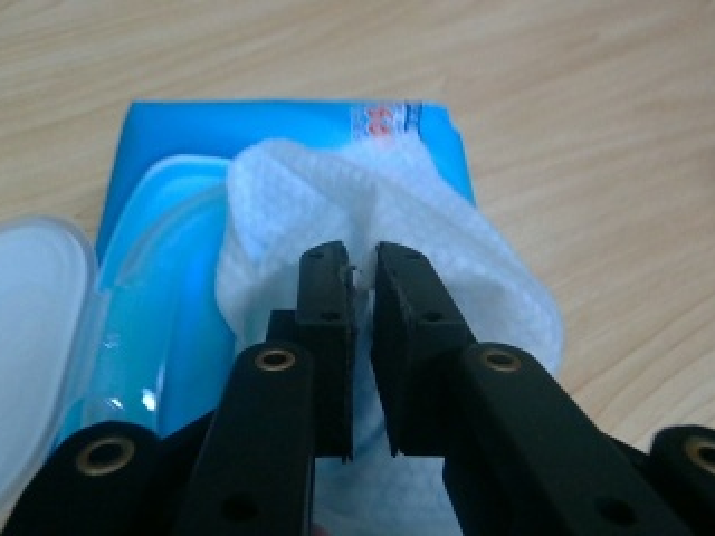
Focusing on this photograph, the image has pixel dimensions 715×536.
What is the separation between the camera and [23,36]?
0.266m

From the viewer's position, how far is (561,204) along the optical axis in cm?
23.4

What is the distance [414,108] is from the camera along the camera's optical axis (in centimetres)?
16.3

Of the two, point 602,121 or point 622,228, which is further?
point 602,121

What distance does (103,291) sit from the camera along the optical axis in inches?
4.89

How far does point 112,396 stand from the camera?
0.097 m

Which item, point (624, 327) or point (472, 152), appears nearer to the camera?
point (624, 327)

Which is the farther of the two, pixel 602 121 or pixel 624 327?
pixel 602 121

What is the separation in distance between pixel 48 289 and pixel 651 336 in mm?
218

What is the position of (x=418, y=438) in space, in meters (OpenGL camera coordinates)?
(0.010, -0.028, -0.081)

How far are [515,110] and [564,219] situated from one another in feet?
0.234

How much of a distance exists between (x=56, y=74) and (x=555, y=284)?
276 mm

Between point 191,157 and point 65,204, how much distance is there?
0.351 ft

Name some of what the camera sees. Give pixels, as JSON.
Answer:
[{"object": "white wipe", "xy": [378, 224]}]

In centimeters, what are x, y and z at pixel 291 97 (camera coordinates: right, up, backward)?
(-3.6, 9.1, -25.6)

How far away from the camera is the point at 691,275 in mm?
220

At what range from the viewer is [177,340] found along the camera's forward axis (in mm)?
110

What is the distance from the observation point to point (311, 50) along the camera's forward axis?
277 millimetres
